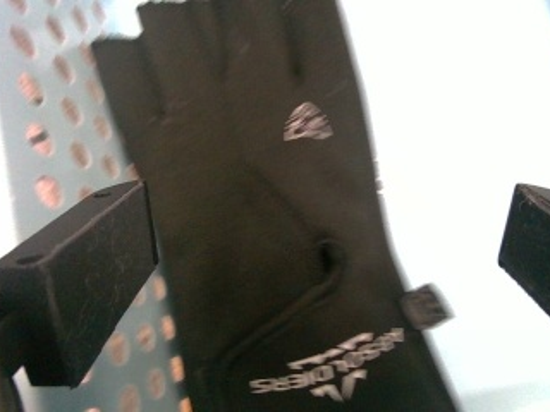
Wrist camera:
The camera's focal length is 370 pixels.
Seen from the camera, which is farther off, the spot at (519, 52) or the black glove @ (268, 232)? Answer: the spot at (519, 52)
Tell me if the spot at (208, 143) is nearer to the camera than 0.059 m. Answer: no
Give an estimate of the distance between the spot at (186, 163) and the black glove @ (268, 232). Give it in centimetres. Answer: 3.8 cm
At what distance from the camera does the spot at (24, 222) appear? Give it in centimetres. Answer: 9.2 cm
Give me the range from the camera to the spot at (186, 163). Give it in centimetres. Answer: 13.2 cm
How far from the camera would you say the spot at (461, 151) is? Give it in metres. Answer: 0.152 m
